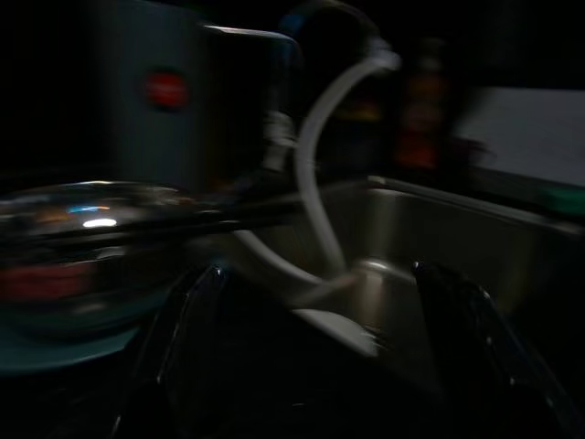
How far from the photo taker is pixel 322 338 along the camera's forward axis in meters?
0.266

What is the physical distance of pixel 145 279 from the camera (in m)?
0.240

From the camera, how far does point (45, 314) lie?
221mm

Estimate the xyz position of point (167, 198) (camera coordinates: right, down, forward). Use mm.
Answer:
(-115, -14, 329)

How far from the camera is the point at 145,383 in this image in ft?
0.210

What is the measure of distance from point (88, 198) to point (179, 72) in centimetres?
17.4

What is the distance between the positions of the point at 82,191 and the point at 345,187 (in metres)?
0.501

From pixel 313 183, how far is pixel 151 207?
0.235 meters

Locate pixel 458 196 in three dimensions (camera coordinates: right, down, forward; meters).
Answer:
(0.304, -0.032, 0.696)

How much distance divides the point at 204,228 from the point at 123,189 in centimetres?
12.3

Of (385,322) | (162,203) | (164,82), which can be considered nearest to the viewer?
(162,203)

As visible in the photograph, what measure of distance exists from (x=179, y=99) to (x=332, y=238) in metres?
0.250

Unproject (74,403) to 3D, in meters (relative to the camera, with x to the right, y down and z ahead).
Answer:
(-0.125, 0.107, 0.204)

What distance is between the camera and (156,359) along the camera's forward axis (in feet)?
0.226

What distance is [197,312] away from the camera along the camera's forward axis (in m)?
0.086

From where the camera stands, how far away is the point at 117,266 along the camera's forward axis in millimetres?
226

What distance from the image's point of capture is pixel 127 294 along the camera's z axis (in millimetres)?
234

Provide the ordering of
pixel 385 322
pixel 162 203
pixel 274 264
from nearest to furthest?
pixel 162 203 → pixel 274 264 → pixel 385 322

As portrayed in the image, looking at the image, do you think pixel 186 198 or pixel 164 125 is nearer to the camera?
pixel 186 198

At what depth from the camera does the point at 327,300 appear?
678 millimetres

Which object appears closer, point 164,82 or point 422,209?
point 164,82

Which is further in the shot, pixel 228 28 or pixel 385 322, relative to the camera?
pixel 385 322

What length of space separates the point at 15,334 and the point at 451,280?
273mm
